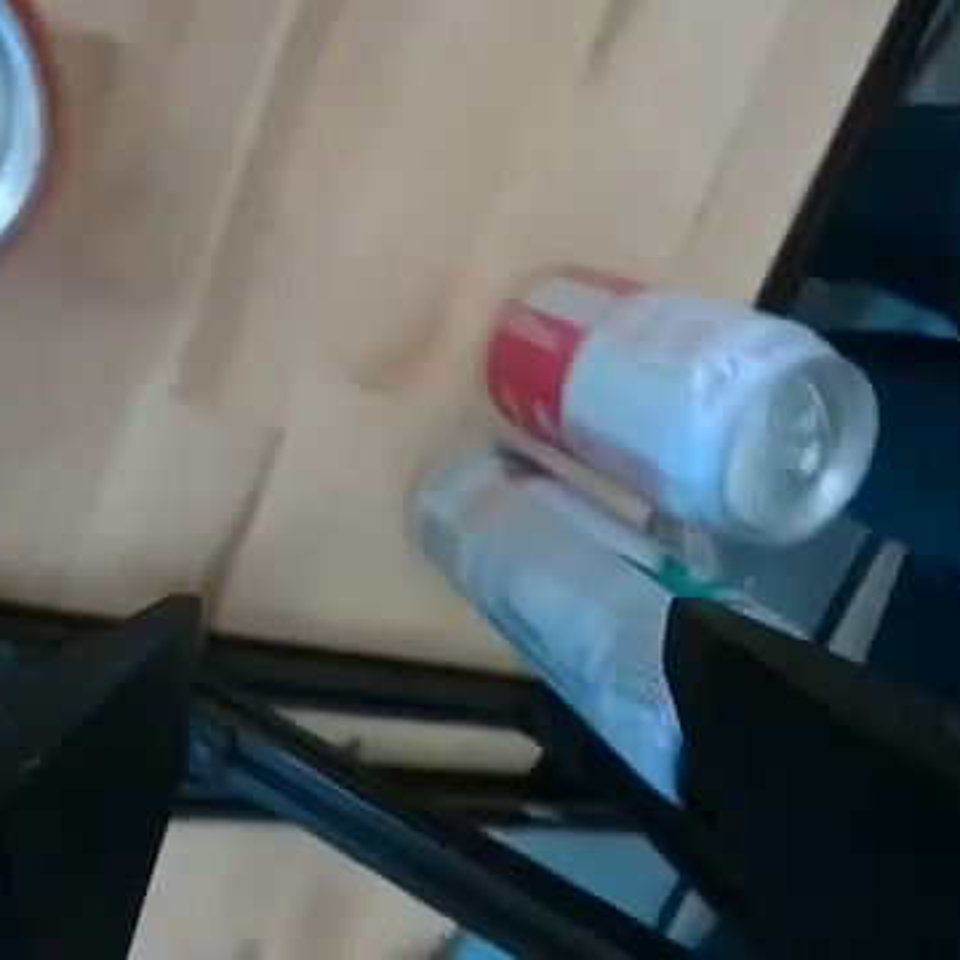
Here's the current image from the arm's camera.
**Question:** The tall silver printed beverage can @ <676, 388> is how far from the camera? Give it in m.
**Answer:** about 0.243 m

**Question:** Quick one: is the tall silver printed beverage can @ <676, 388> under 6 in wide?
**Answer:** yes

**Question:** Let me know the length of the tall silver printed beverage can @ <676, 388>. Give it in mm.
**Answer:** about 133 mm

